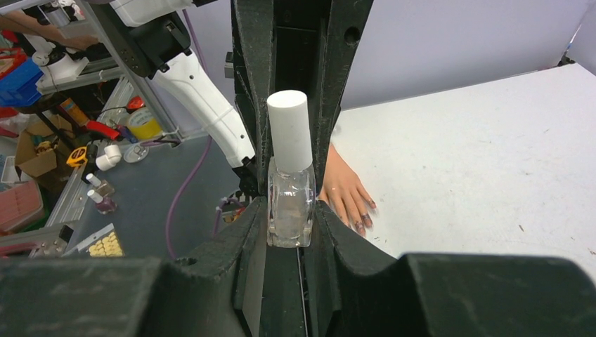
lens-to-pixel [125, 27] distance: 40.3 cm
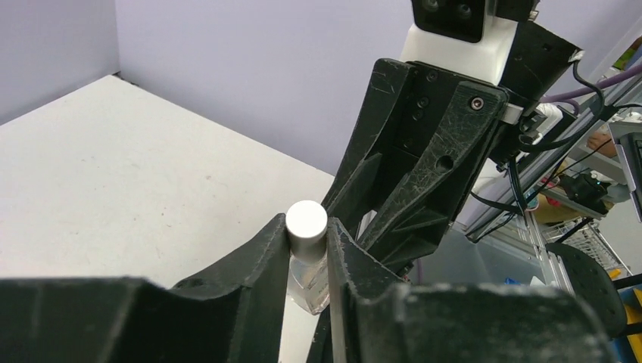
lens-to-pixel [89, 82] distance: 79.5 cm
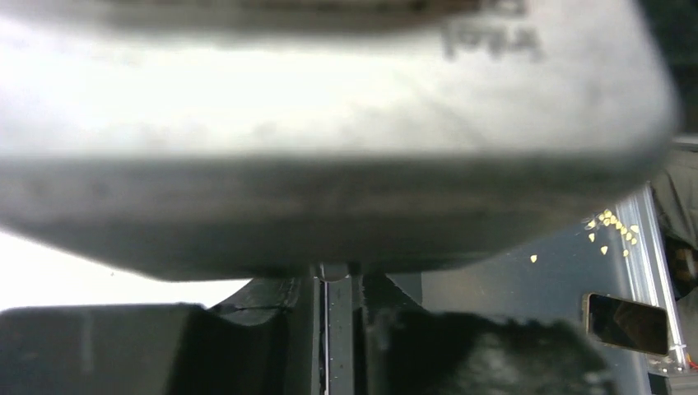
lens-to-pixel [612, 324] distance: 54.5 cm
